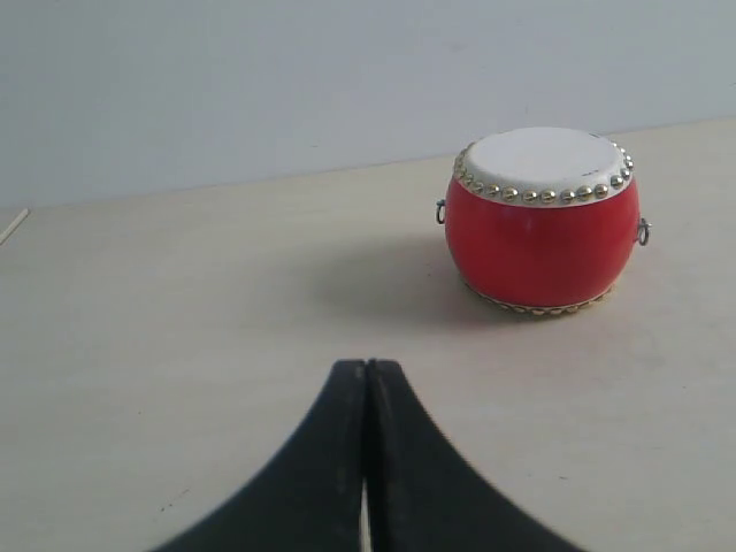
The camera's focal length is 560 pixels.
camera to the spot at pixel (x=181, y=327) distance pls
0.454 m
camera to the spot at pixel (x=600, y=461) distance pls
0.311 m
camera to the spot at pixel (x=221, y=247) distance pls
0.554 m
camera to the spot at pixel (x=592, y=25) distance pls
0.616 m
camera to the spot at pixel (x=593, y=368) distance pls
0.369 m
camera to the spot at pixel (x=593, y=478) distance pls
0.303 m
